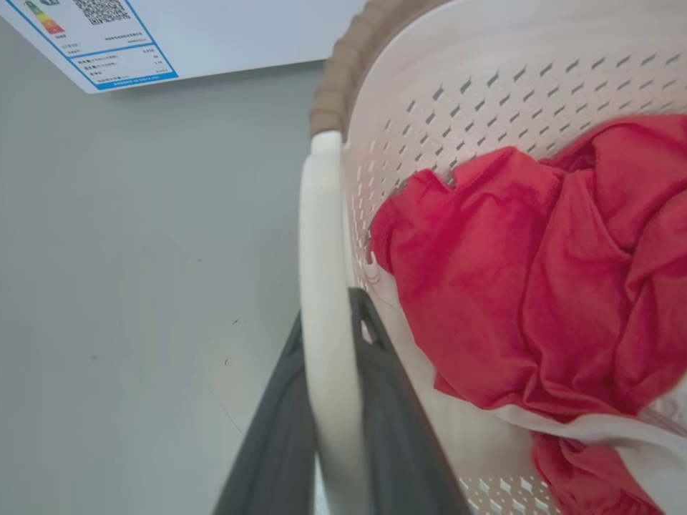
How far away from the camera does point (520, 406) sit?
197 mm

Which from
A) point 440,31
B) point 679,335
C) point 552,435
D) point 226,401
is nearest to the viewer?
point 440,31

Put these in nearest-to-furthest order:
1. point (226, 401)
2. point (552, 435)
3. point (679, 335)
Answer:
point (679, 335)
point (552, 435)
point (226, 401)

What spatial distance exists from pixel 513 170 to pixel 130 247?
26.0cm

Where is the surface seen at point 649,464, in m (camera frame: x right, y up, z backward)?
(0.120, -0.082, -0.136)

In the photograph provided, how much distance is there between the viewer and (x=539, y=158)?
0.222 m

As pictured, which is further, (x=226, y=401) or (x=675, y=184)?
(x=226, y=401)

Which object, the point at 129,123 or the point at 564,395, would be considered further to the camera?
the point at 129,123

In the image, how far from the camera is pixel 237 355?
240 millimetres

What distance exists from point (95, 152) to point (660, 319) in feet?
1.184

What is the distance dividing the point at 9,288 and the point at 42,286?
0.025m

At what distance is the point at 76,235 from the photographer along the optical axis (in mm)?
250

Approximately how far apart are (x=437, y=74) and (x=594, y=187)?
4.69 inches

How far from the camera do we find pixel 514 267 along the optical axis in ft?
0.687

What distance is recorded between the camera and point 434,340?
0.212m

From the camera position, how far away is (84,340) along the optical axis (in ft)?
0.791

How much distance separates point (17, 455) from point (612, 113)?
0.427 meters

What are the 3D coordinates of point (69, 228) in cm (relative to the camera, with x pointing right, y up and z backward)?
(-19.9, 2.1, -25.1)

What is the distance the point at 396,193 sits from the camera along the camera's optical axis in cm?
22.0

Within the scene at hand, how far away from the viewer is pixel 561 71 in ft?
0.515

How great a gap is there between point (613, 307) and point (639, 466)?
72mm

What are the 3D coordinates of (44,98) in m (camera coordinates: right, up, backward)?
(-0.233, 0.124, -0.262)

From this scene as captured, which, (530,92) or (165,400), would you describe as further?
(165,400)
